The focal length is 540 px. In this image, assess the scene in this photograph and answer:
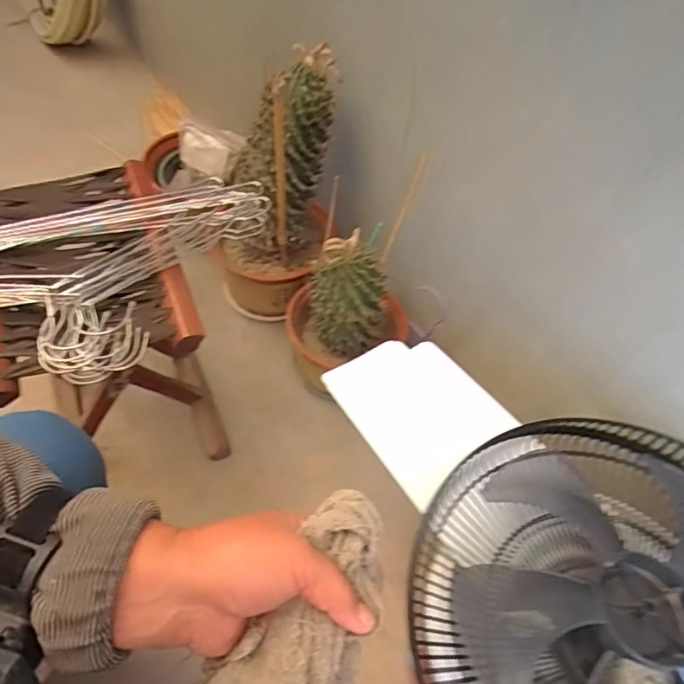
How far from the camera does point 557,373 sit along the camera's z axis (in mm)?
669

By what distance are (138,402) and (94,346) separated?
0.378 metres

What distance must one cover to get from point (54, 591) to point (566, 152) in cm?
55.6

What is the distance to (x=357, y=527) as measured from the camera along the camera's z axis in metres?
0.314

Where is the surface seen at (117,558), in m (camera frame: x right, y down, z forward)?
(-0.111, 0.106, 0.260)

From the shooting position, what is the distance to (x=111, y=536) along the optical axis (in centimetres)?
26.3

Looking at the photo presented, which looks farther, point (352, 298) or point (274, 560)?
point (352, 298)

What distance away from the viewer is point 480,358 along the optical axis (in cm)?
76.3

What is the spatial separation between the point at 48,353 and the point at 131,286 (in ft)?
0.415

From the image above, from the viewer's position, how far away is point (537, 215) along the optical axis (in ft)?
1.970

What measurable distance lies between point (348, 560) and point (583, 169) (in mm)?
439

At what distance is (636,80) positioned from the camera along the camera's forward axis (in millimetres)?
466

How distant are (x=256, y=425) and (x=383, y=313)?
28.7 cm

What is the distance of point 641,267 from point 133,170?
624 mm

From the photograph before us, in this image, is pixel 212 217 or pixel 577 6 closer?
pixel 577 6

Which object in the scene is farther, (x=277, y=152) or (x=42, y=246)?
(x=277, y=152)

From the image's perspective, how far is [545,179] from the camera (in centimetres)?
57.2

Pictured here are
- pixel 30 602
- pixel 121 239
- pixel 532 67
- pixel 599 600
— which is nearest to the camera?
pixel 30 602

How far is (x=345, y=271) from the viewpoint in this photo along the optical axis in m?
0.730

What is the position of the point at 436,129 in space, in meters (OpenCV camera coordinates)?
(0.119, -0.270, 0.682)

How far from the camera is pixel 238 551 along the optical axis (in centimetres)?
28.1

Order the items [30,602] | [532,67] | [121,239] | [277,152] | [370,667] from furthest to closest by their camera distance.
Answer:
1. [277,152]
2. [370,667]
3. [121,239]
4. [532,67]
5. [30,602]

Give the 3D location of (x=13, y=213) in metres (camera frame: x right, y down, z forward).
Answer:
(-0.402, -0.157, 0.630)
